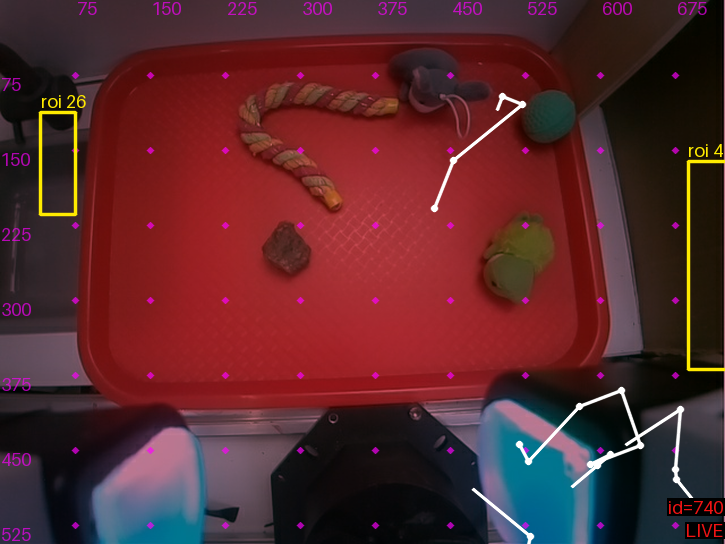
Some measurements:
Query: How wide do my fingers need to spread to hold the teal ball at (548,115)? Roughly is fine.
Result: 42 mm
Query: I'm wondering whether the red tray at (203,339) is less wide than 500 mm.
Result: yes
